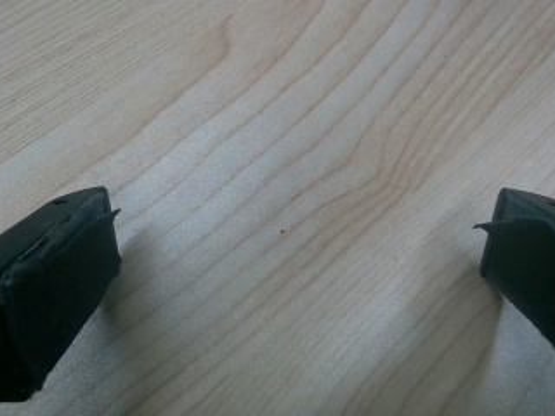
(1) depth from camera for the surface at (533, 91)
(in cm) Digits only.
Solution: 12
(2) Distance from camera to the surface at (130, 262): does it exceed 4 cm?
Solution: yes
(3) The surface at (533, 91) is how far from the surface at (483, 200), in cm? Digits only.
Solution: 5
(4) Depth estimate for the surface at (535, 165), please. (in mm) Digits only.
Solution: 109
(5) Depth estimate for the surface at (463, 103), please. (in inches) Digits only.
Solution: 5
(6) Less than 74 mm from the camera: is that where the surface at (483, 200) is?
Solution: no
